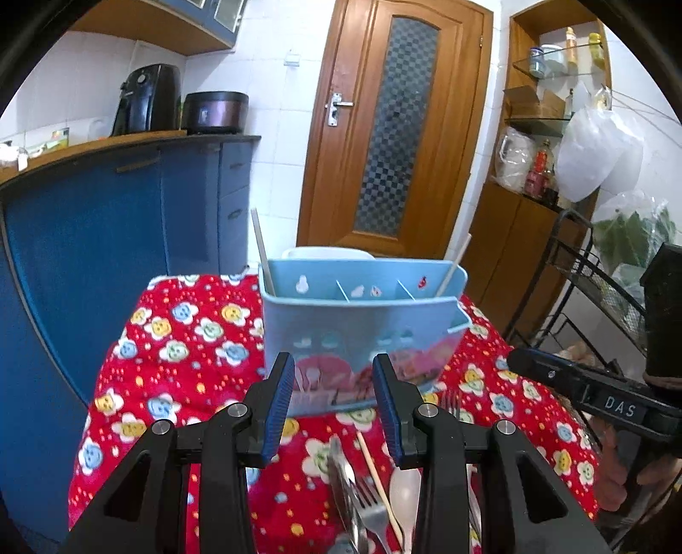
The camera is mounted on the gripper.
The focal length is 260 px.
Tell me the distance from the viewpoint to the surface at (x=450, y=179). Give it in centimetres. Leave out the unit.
122.8

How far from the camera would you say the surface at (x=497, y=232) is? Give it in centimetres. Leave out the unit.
98.1

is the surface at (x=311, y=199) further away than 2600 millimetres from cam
no

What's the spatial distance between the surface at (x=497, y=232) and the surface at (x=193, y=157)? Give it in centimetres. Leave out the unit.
121.5

